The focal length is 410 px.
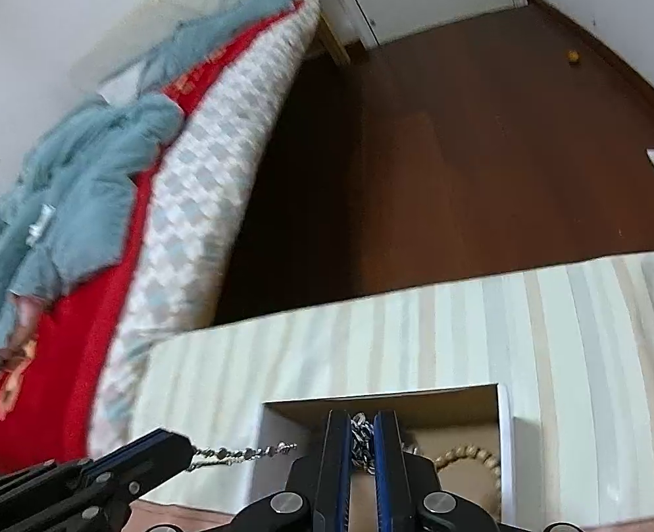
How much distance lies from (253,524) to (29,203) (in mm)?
1186

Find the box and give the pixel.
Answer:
(503,450)

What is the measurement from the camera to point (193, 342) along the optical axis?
0.488 metres

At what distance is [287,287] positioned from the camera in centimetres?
115.3

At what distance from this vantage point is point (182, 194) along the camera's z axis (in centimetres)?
71.2

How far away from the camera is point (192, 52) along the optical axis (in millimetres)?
1618

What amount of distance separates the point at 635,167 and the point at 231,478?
3.736ft

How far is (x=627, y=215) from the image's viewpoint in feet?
2.533

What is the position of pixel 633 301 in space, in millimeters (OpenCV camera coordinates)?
(250, 21, 262)

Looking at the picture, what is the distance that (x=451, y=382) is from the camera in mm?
303

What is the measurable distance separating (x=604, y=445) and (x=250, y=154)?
2.572 feet

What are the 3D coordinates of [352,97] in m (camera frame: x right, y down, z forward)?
(0.100, -0.760, 1.709)

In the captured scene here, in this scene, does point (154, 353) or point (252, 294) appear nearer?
point (154, 353)

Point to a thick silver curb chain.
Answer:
(361,440)

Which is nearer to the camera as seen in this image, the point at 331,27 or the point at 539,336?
the point at 539,336

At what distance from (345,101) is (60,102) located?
1933 mm

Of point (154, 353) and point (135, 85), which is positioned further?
point (135, 85)

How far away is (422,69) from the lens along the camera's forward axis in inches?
63.24

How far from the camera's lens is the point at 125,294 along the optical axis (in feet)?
1.909
